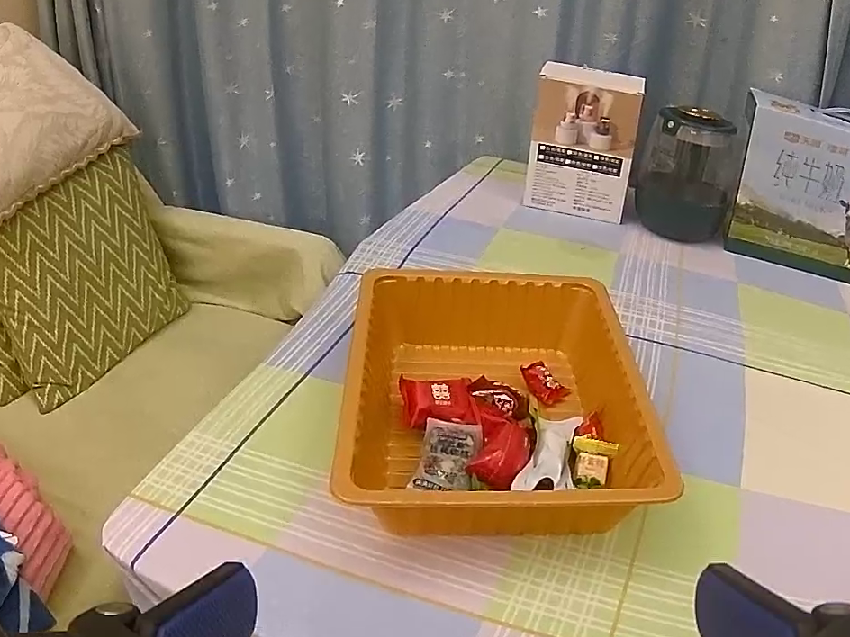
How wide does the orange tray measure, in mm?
215 mm or so.
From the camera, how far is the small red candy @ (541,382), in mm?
The depth is 554 mm.
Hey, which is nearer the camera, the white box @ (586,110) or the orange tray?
I'd say the orange tray.
